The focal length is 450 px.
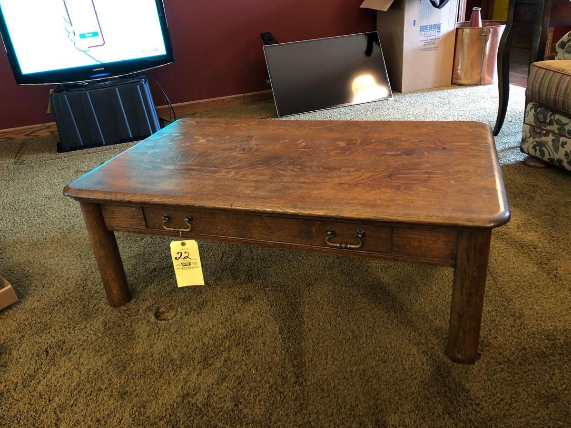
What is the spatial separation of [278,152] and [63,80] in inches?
75.6

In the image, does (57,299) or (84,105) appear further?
(84,105)

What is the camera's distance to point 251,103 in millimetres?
3234

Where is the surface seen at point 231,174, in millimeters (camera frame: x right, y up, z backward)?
(-137, 101, -1128)

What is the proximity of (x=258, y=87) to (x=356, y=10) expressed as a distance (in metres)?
0.90

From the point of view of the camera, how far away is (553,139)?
5.94ft

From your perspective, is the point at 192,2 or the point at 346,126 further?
the point at 192,2

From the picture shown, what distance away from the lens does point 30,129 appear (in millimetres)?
2916

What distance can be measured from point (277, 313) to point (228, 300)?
16cm

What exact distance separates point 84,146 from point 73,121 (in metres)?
0.16

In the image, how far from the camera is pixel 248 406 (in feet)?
3.11

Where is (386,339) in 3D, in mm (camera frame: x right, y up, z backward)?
(250, -310, -1101)

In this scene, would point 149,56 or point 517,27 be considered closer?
point 517,27

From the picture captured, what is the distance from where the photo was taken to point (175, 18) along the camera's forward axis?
2.89 m

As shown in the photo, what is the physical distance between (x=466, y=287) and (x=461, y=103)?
2177 millimetres

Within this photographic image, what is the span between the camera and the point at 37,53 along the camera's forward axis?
250cm

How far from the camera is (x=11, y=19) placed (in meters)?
2.40

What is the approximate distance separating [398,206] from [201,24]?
2.52m

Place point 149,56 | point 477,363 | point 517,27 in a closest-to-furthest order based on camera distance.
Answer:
point 477,363, point 517,27, point 149,56

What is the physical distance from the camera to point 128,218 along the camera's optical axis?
1121 mm

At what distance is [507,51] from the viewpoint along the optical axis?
214 centimetres

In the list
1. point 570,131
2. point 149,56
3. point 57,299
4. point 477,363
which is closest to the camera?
point 477,363

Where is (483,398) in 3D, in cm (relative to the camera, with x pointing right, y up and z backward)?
(41, -38, -93)
